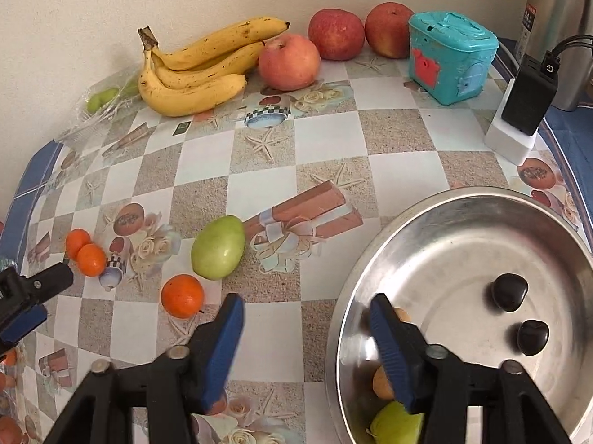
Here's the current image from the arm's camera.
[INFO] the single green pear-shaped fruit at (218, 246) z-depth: 19 centimetres.
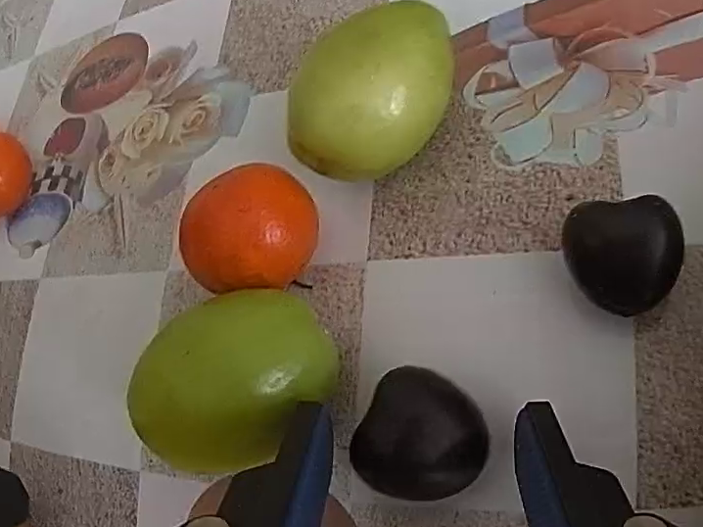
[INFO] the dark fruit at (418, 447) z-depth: 11 centimetres.
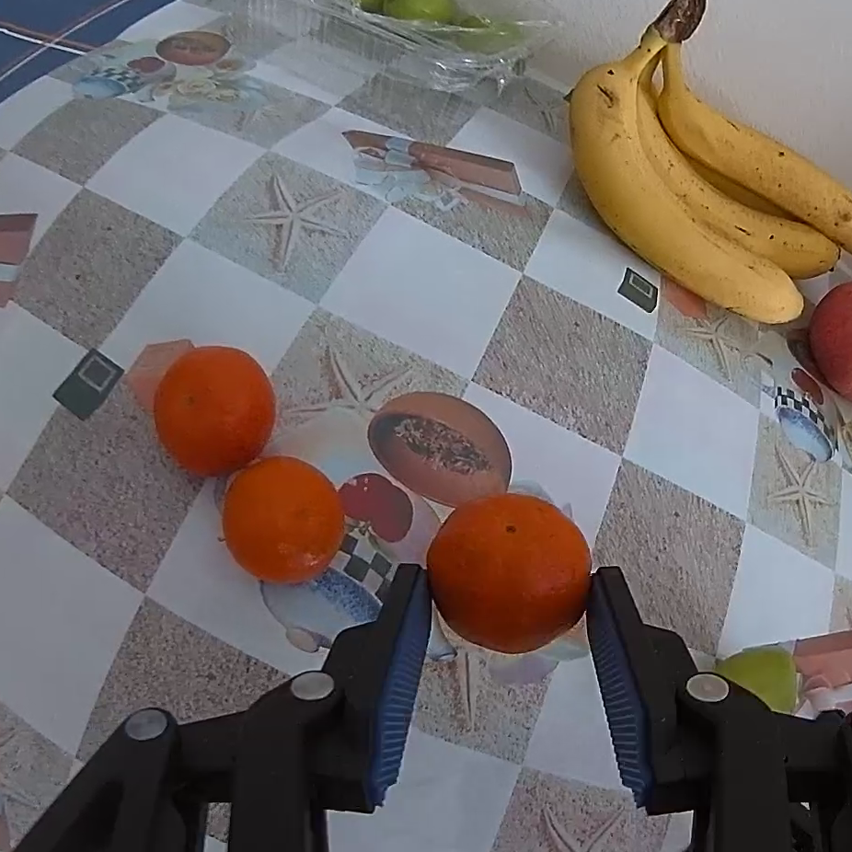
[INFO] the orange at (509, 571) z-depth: 11 centimetres.
